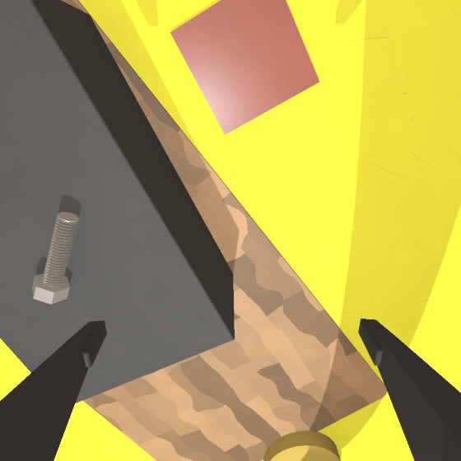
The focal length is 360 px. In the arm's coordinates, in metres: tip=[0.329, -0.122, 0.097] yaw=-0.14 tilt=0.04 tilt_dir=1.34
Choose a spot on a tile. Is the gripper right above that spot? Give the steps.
Tile: at (245, 58)
Where the gripper would land: (230, 190)
Offset right in the picture ≈ 0.013 m
Offset up in the picture ≈ 0.103 m
Picture right, in the arm's axes = (cos(yaw), sin(yaw)) = (cos(-0.14), sin(-0.14)) = (0.990, -0.140)
Picture up, in the arm's axes = (-sin(yaw), cos(yaw)) = (0.140, 0.990)
Move = offset right × picture right + offset up × picture up = 0.013 × (0.990, -0.140) + 0.103 × (0.140, 0.990) = (0.027, 0.100) m
Target = tip + move = (0.329, -0.122) + (0.027, 0.100) = (0.356, -0.022) m
Length of the move = √(0.027² + 0.100²) = 0.104 m
Lined up (within 0.02 m)? 0.104 ≥ 0.02, so no
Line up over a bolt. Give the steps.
Bolt: at (57, 262)
Where the gripper would land: (230, 190)
Offset right in the picture ≈ -0.102 m
Offset up in the picture ≈ -0.011 m
Picture right, in the arm's axes = (cos(yaw), sin(yaw)) = (cos(-0.14), sin(-0.14)) = (0.990, -0.140)
Picture up, in the arm's axes = (-sin(yaw), cos(yaw)) = (0.140, 0.990)
Move = offset right × picture right + offset up × picture up = -0.102 × (0.990, -0.140) + (-0.011) × (0.140, 0.990) = (-0.103, 0.003) m
Target = tip + move = (0.329, -0.122) + (-0.103, 0.003) = (0.226, -0.119) m
Length of the move = √((-0.103)² + 0.003²) = 0.103 m
Lined up before moving (within 0.02 m)? 0.103 ≥ 0.02, so no
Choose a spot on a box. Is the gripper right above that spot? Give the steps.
Box: at (116, 199)
Where the gripper would land: (230, 190)
Offset right in the picture ≈ -0.067 m
Offset up in the picture ≈ 0.023 m, ignoring height (the point only appears below the landing spot because of the viewpoint)
Picture right, in the arm's axes = (cos(yaw), sin(yaw)) = (cos(-0.14), sin(-0.14)) = (0.990, -0.140)
Picture up, in the arm's axes = (-sin(yaw), cos(yaw)) = (0.140, 0.990)
Move = offset right × picture right + offset up × picture up = -0.067 × (0.990, -0.140) + 0.023 × (0.140, 0.990) = (-0.063, 0.032) m
Target = tip + move = (0.329, -0.122) + (-0.063, 0.032) = (0.266, -0.090) m
Length of the move = √((-0.063)² + 0.032²) = 0.071 m
Lined up (within 0.02 m)? 0.071 ≥ 0.02, so no
